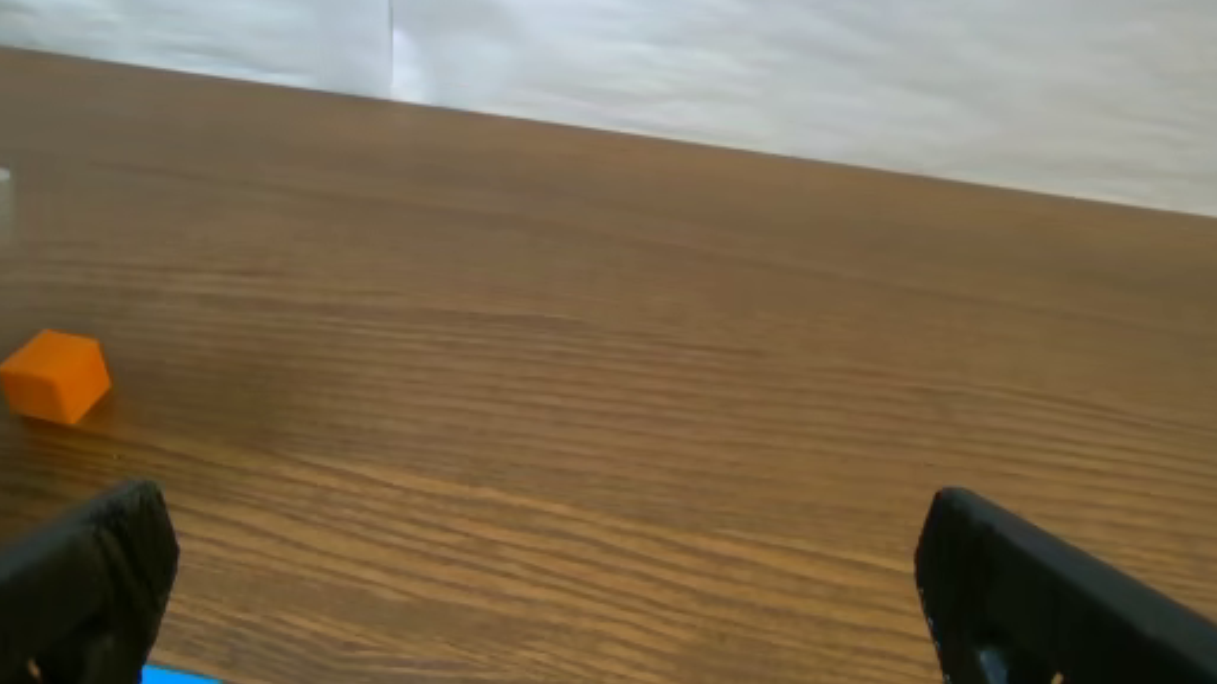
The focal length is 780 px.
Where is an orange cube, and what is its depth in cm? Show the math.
Position in the image: (53, 375)
Edge pixels: (46, 420), (62, 334)
Span in the image = √((62 - 46)² + (420 - 334)²) = 87 px
True span ≈ 3.7 cm
Distance = focal length × true span / span in the image = 780 × 3.7 / 87 = 33.2 cm
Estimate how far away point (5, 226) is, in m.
0.243
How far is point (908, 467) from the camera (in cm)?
34.3
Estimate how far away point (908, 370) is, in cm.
40.3
